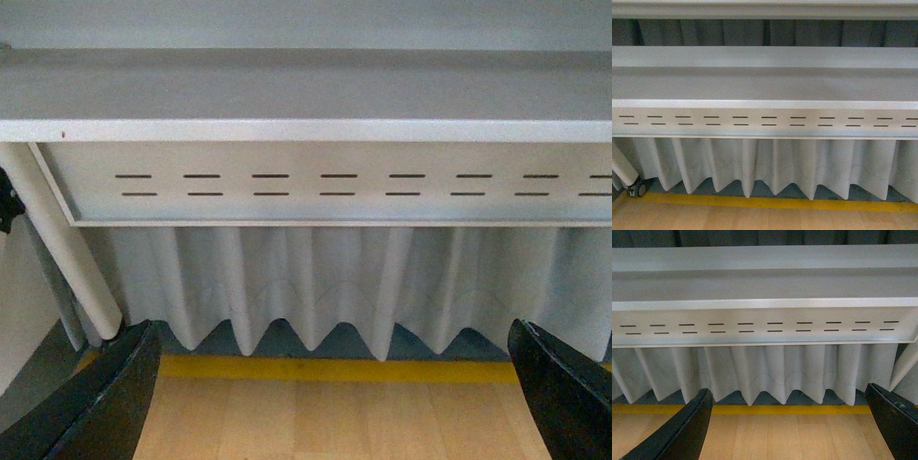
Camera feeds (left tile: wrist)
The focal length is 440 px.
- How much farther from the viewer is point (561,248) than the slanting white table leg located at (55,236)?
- 6.0 in
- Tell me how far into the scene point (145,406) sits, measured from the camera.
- 3.5 in
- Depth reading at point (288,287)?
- 30.4 in
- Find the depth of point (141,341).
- 3.4 in
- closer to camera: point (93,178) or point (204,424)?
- point (93,178)
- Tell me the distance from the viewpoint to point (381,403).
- 28.7 in
